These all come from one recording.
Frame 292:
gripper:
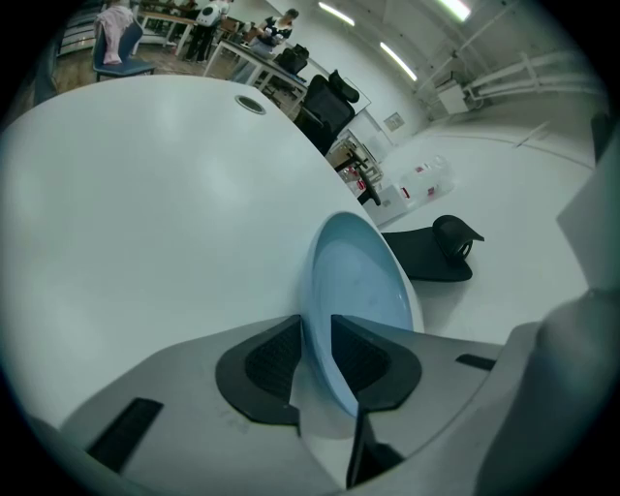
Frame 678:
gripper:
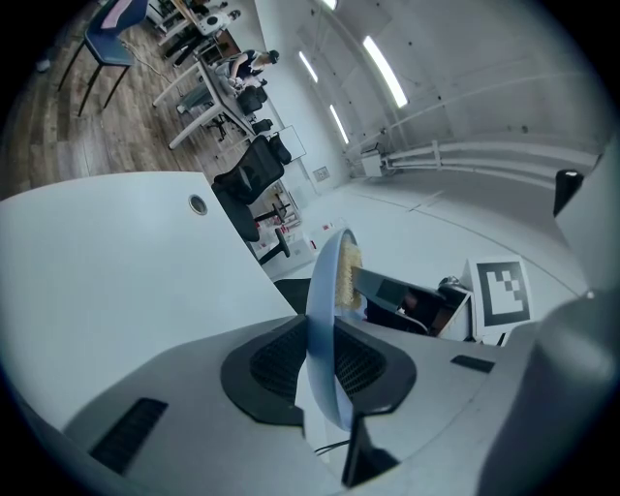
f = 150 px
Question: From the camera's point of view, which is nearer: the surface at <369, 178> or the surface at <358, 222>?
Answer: surface at <358, 222>

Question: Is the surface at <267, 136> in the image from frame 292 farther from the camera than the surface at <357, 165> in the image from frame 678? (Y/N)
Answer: N

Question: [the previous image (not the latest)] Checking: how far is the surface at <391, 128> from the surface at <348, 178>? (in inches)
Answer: 153.0

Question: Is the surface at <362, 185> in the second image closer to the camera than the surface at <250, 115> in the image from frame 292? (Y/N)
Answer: N

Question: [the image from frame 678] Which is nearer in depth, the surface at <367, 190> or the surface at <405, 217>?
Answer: surface at <405, 217>

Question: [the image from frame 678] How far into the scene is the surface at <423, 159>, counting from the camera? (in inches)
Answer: 64.2

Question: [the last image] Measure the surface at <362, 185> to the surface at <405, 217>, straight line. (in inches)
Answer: 110.3

